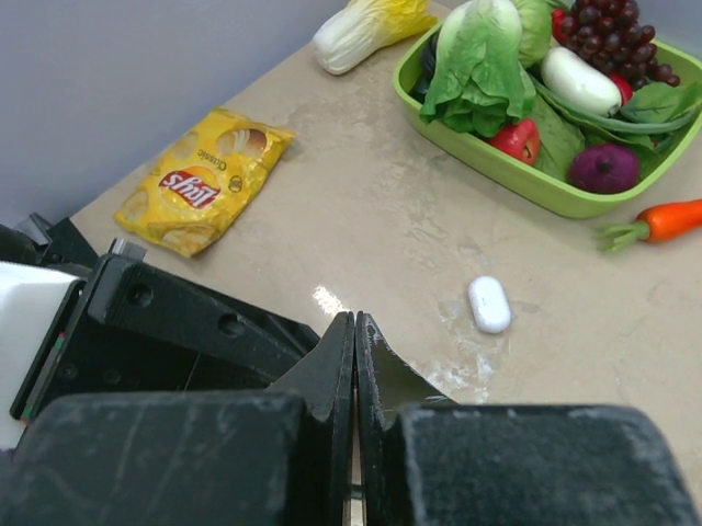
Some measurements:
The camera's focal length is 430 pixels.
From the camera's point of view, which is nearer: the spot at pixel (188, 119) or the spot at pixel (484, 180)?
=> The spot at pixel (484, 180).
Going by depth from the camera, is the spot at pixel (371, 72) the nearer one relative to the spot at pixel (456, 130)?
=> No.
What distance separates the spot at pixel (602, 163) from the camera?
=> About 19.5 inches.
